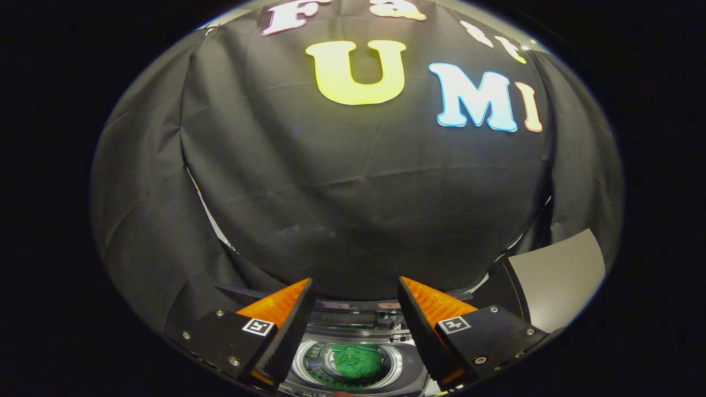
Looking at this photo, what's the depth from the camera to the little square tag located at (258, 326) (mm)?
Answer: 59 millimeters
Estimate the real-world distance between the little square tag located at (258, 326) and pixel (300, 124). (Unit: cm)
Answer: 56 centimeters
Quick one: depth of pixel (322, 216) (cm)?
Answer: 65 centimeters
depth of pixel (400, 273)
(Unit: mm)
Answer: 819 millimeters
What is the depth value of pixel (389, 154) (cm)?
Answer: 58 centimeters
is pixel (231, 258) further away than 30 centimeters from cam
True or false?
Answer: true
